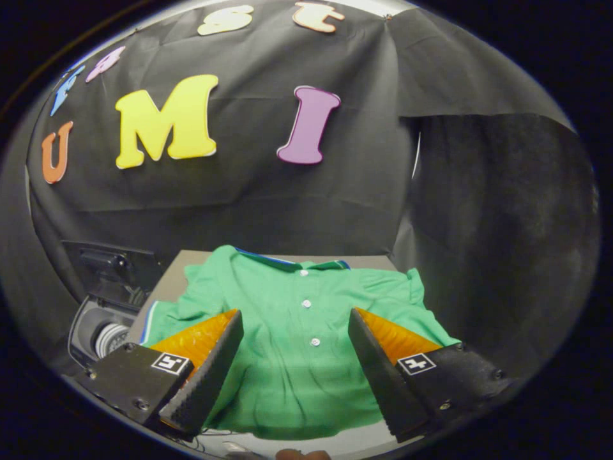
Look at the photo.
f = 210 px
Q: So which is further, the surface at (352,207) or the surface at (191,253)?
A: I'd go with the surface at (352,207).
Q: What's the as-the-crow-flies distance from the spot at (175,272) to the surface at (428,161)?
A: About 70.3 cm.
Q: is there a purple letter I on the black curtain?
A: Yes, a purple I is on the black curtain.
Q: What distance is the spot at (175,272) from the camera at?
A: It's roughly 24.9 cm from the lens.
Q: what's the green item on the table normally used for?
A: Wearing on the upper body
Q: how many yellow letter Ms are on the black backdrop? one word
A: One
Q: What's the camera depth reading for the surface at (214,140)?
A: It's roughly 48.1 cm from the lens.
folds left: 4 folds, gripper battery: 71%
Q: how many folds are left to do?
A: There are 4 folds left.
